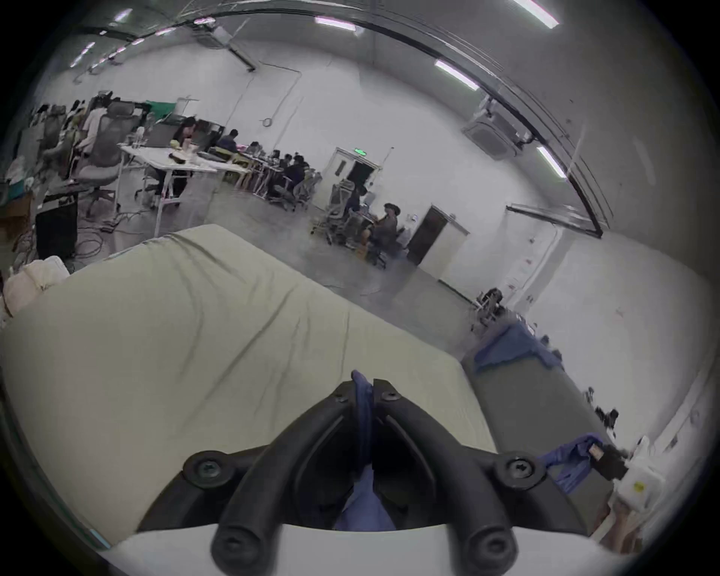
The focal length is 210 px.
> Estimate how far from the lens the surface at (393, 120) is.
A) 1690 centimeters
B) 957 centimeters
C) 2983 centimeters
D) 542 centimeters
D
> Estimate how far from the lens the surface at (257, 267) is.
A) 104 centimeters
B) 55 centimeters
A
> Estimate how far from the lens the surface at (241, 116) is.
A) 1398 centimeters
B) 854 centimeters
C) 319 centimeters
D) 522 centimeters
D
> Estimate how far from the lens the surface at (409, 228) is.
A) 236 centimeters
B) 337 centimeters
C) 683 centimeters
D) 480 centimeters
C
